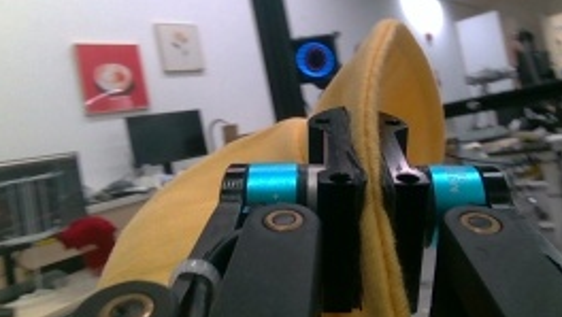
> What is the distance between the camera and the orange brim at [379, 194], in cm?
9 cm
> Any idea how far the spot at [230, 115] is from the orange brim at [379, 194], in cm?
410 cm
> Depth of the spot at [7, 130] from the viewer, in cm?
297 cm
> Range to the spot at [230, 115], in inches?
163 in
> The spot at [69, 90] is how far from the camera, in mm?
3258 mm
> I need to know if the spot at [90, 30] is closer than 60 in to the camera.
no
